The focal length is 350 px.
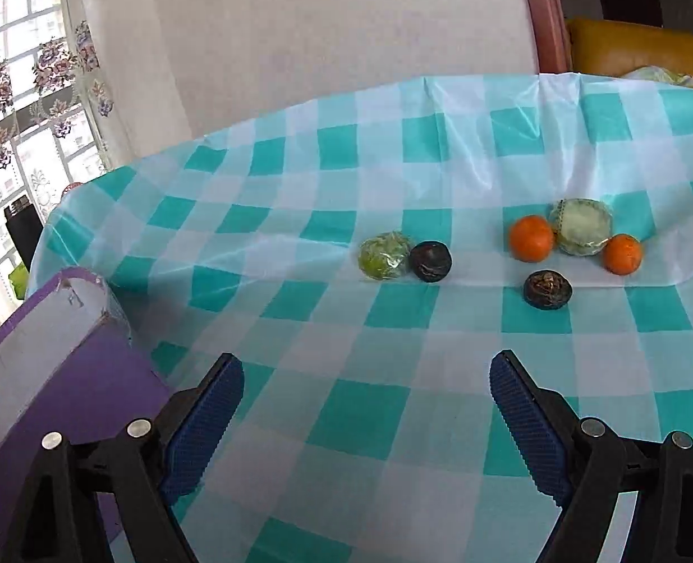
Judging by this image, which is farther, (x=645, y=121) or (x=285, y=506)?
(x=645, y=121)

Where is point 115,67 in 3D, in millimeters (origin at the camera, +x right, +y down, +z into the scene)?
(-721, -632, 724)

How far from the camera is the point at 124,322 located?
0.650ft

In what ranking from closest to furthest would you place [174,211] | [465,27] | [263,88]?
[174,211] → [465,27] → [263,88]

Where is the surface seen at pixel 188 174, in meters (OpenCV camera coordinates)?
(-0.243, -0.159, 0.470)

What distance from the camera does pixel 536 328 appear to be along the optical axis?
232 millimetres

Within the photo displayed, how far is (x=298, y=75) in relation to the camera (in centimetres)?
79.0

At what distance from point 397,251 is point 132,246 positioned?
0.342m

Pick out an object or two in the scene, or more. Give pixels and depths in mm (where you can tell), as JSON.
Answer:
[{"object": "checked tablecloth", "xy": [423, 483], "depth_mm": 169}, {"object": "purple box", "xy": [58, 387]}]

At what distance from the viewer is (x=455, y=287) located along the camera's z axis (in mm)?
297

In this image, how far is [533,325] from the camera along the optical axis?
235 mm

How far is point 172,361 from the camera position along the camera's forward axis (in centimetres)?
31.9

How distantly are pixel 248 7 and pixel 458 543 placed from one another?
1.103 metres

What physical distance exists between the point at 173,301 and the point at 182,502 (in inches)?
10.10

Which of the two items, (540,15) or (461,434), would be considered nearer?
(461,434)

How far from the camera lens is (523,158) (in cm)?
32.4

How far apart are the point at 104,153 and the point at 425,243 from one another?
4.090 ft

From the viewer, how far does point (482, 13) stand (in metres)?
0.506
